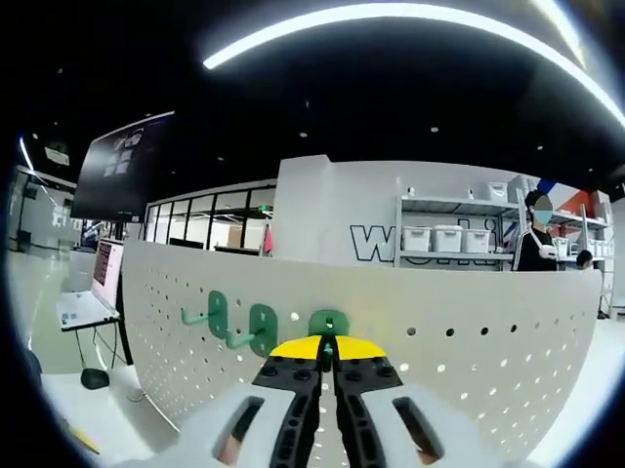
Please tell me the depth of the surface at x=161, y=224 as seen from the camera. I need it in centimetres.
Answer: Somewhere near 434.5 centimetres.
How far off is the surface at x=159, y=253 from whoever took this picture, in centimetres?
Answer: Estimated at 20.3 centimetres.
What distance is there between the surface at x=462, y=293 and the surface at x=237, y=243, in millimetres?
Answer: That's roughly 4131 millimetres.
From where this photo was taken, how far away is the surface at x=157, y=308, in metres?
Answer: Somewhere near 0.199 metres.
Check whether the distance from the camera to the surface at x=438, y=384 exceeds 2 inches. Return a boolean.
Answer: True
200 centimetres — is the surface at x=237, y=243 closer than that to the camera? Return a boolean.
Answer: False
